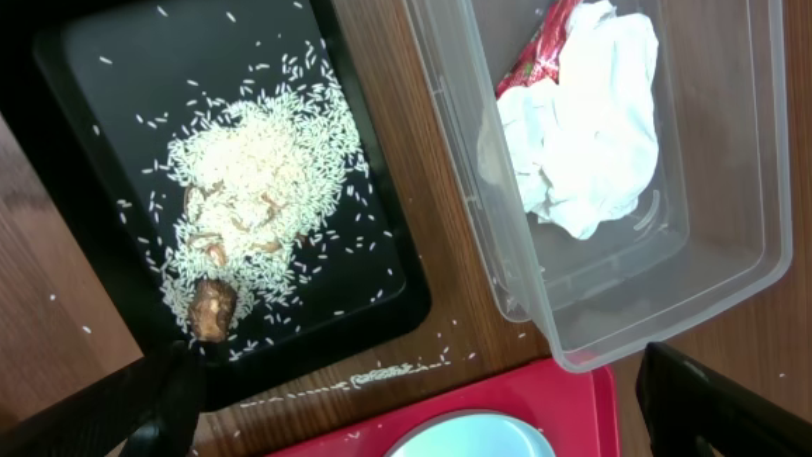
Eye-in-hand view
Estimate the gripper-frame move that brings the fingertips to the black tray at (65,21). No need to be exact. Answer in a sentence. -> The gripper should go 21 centimeters left, 5 centimeters up and 21 centimeters forward.
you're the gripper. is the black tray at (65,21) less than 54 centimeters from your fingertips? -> Yes.
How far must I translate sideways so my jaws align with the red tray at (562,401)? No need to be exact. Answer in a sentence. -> I'd say 13 centimeters right.
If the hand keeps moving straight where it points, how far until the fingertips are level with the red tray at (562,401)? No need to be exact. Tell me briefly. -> 23 centimeters ahead.
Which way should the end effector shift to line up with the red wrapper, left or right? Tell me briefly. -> Right, that's it.
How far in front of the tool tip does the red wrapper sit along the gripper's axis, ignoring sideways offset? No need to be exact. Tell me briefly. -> 26 centimeters more.
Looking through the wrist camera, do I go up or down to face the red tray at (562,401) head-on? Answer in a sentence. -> Camera frame says down.
